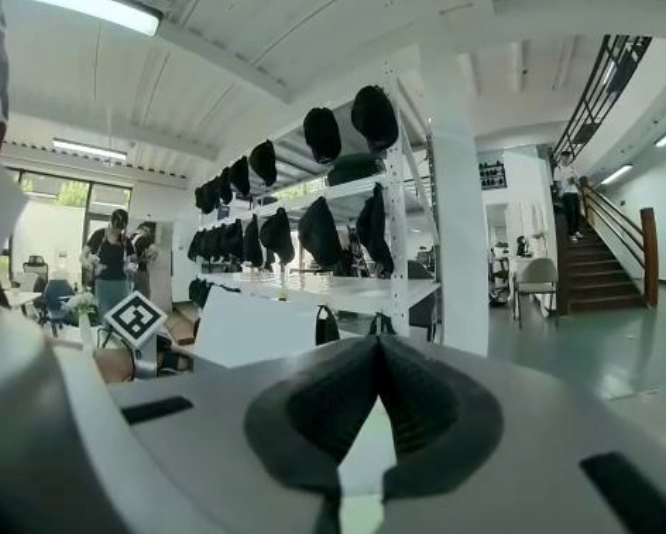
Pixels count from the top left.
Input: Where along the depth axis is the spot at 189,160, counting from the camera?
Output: It's 3.35 m away.
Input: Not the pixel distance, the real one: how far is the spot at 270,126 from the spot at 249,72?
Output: Close to 0.64 m.
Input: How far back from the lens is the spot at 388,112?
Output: The depth is 0.56 m.
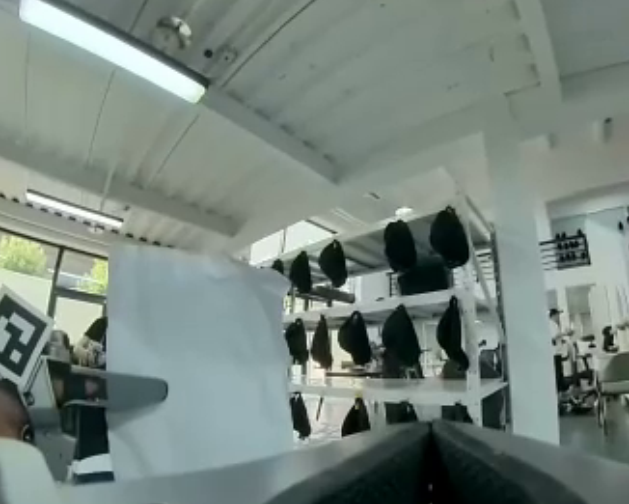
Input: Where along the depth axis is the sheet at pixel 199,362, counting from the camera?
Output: It's 0.33 m away.
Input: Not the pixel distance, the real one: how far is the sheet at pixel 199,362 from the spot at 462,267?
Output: Close to 1.00 m.
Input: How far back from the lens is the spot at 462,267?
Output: The depth is 1.04 m.
